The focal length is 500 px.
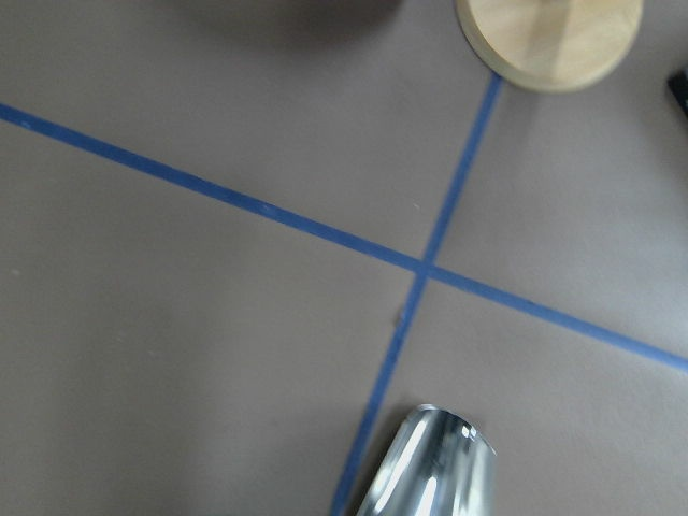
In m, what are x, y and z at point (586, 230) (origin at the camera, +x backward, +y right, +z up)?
(-0.383, 0.186, 0.020)

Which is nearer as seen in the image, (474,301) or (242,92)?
(242,92)

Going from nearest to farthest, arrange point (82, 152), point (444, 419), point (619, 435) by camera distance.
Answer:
point (82, 152) < point (444, 419) < point (619, 435)

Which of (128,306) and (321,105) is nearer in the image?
(128,306)

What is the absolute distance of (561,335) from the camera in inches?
14.94

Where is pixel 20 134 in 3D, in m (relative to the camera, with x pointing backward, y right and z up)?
(-0.322, -0.211, 0.079)

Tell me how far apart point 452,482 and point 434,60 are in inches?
11.97

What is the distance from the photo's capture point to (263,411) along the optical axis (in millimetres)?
344

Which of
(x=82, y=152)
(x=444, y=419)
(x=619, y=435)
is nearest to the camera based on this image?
(x=82, y=152)

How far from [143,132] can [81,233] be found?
79 mm

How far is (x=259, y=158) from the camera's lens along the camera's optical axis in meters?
0.345

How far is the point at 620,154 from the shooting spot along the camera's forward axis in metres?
0.389

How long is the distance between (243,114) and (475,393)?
262 mm

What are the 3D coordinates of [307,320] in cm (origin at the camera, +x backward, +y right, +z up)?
(-35.0, -2.6, -4.5)

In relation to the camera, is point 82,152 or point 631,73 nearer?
point 82,152

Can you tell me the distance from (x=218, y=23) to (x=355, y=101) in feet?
0.353

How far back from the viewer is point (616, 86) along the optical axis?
1.276 ft

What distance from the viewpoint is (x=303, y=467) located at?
1.141 ft

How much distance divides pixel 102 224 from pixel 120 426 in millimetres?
135

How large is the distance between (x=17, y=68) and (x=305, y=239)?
218 millimetres

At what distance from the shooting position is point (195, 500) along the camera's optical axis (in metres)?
0.336

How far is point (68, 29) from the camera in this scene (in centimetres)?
32.7

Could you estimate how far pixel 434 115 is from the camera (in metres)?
0.365
